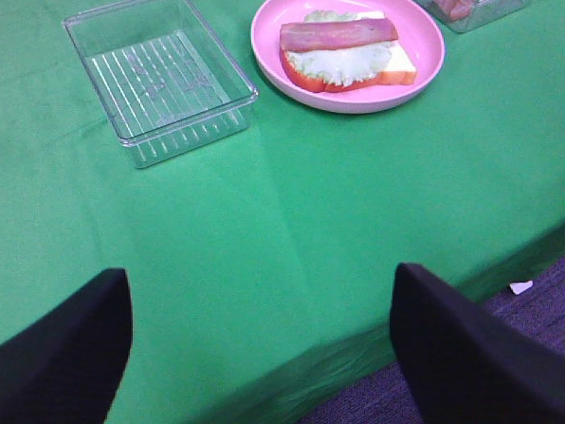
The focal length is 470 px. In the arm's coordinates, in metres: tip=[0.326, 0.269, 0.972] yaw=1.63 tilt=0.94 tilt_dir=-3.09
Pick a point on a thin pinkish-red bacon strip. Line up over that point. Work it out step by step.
Thin pinkish-red bacon strip: pixel (300, 37)
Going straight down, the gripper lands at: (246, 412)
Error right in the picture ≈ 0.054 m
Error up in the picture ≈ 0.366 m
Picture right, in the arm's axes = (cos(yaw), sin(yaw)) = (cos(1.63), sin(1.63)) = (-0.059, 0.998)
Picture up, in the arm's axes = (-sin(yaw), cos(yaw)) = (-0.998, -0.059)
Move = error right × picture right + error up × picture up = 0.054 × (-0.059, 0.998) + 0.366 × (-0.998, -0.059) = (-0.368, 0.032) m
Goal = tip + move = (0.326, 0.269) + (-0.368, 0.032) = (-0.042, 0.301) m
Length of the move = √((-0.368)² + 0.032²) = 0.369 m
Lined up before the move (within 0.02 m)? 0.369 ≥ 0.02, so no
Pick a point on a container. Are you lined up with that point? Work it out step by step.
Container: pixel (173, 92)
Going straight down, the gripper lands at: (246, 412)
Error right in the picture ≈ -0.082 m
Error up in the picture ≈ 0.306 m
Picture right, in the arm's axes = (cos(yaw), sin(yaw)) = (cos(1.63), sin(1.63)) = (-0.059, 0.998)
Picture up, in the arm's axes = (-sin(yaw), cos(yaw)) = (-0.998, -0.059)
Move = error right × picture right + error up × picture up = -0.082 × (-0.059, 0.998) + 0.306 × (-0.998, -0.059) = (-0.301, -0.100) m
Goal = tip + move = (0.326, 0.269) + (-0.301, -0.100) = (0.025, 0.169) m
Length of the move = √((-0.301)² + (-0.100)²) = 0.317 m
Lined up (within 0.02 m)? 0.317 ≥ 0.02, so no
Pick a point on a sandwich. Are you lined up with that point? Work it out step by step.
Sandwich: pixel (334, 51)
Going straight down, the gripper lands at: (246, 412)
Error right in the picture ≈ 0.089 m
Error up in the picture ≈ 0.346 m
Picture right, in the arm's axes = (cos(yaw), sin(yaw)) = (cos(1.63), sin(1.63)) = (-0.059, 0.998)
Picture up, in the arm's axes = (-sin(yaw), cos(yaw)) = (-0.998, -0.059)
Move = error right × picture right + error up × picture up = 0.089 × (-0.059, 0.998) + 0.346 × (-0.998, -0.059) = (-0.351, 0.068) m
Goal = tip + move = (0.326, 0.269) + (-0.351, 0.068) = (-0.025, 0.337) m
Length of the move = √((-0.351)² + 0.068²) = 0.358 m
Lined up (within 0.02 m)? 0.358 ≥ 0.02, so no
